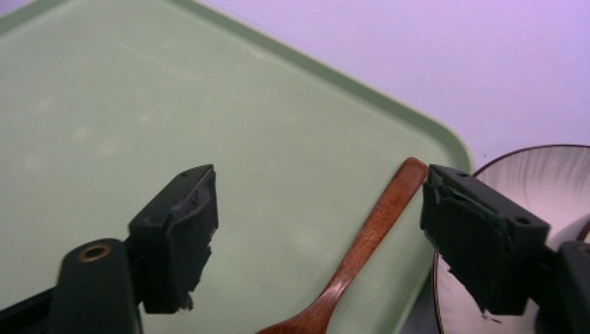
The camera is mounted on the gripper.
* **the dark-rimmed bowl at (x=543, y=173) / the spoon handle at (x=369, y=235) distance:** 11 centimeters.
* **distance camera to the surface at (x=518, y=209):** 7 centimeters.
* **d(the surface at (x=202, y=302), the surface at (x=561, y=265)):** 15 centimeters.
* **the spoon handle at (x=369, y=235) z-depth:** 17 centimeters.
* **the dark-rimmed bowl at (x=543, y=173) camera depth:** 17 centimeters.
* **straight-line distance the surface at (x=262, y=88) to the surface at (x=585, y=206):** 21 centimeters.
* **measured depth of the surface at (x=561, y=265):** 6 centimeters.
